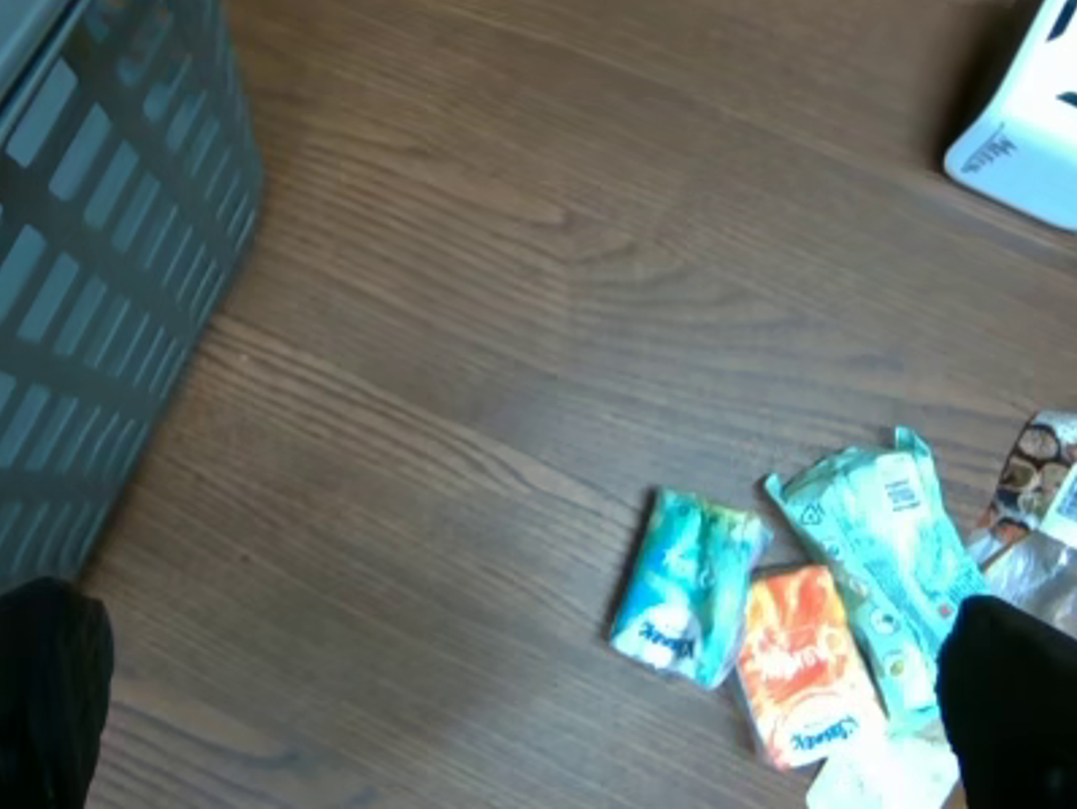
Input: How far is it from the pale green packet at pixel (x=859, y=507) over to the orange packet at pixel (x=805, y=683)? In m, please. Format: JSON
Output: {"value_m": 0.082}
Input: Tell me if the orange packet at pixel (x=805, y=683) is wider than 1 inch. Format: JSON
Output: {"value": true}
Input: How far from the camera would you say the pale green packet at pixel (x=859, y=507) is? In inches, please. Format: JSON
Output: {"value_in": 15.8}
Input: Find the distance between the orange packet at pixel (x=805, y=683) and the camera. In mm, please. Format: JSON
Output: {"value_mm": 377}
